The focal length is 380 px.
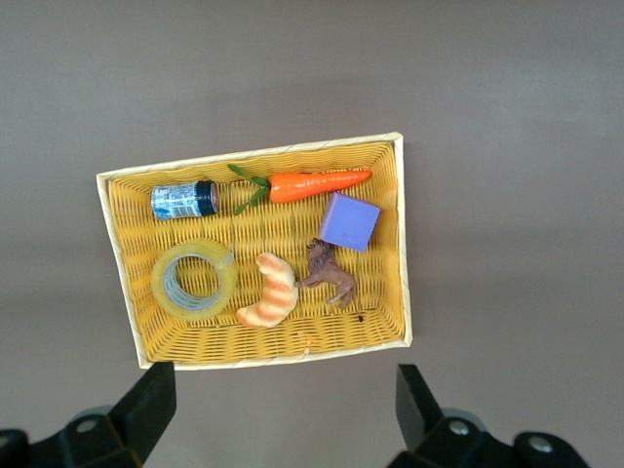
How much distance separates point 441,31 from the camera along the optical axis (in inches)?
19.98

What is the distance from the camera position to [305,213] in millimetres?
548

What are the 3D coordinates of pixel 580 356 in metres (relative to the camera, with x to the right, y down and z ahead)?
(0.421, 0.191, 0.591)

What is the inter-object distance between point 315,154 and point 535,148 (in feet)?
1.055

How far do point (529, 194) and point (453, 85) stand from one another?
19.3cm

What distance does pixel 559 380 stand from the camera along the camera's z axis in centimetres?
59.8

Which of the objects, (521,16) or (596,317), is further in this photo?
(596,317)

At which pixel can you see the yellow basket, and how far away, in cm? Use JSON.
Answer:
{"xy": [253, 154], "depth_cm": 46.8}

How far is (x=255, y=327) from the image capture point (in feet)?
1.829

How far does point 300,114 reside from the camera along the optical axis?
525 millimetres

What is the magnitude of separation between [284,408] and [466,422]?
0.558 metres

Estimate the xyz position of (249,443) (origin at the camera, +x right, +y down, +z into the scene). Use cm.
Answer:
(-10.8, 34.3, 61.9)

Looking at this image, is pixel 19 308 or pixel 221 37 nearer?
pixel 221 37

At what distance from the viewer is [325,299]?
57.1 cm

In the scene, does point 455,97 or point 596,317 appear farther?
point 596,317

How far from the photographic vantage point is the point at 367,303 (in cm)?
56.9

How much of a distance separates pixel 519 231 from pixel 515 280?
7.5 centimetres

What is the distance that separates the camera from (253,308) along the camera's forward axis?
55.7cm
